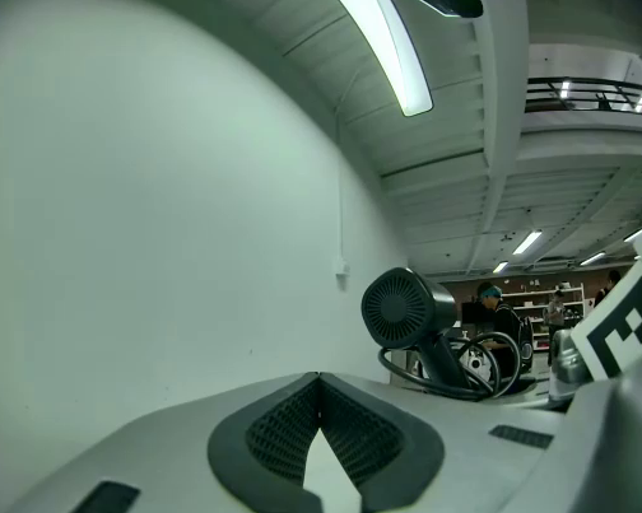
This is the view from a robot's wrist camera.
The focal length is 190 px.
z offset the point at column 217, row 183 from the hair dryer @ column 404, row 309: 36.9 centimetres
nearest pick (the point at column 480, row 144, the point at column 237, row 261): the point at column 237, row 261
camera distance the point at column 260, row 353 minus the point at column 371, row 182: -120.4 centimetres
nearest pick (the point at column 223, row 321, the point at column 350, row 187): the point at column 223, row 321
